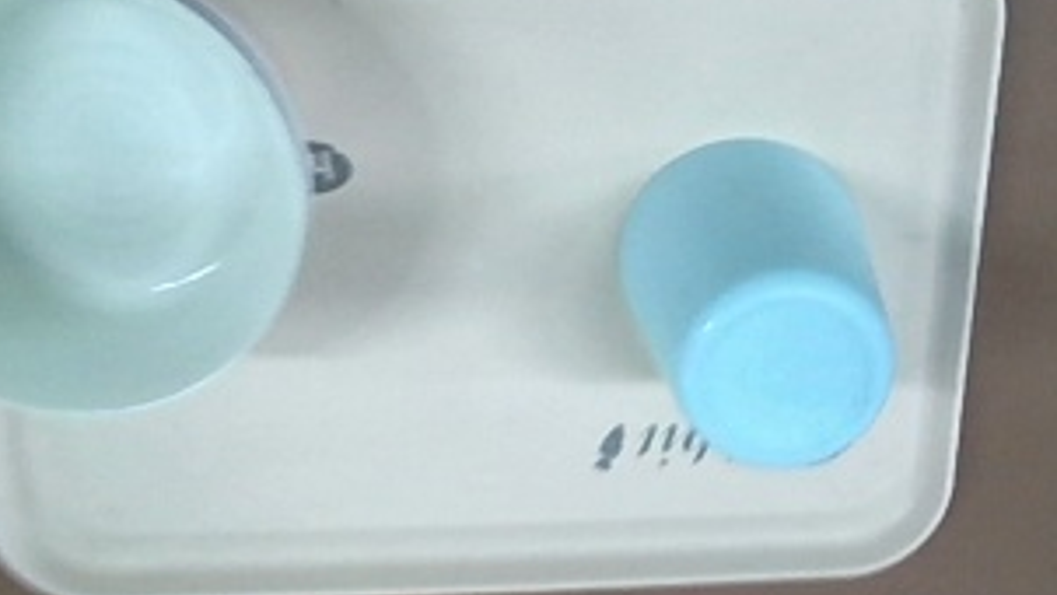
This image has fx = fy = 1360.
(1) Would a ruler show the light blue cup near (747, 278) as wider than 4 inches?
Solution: No.
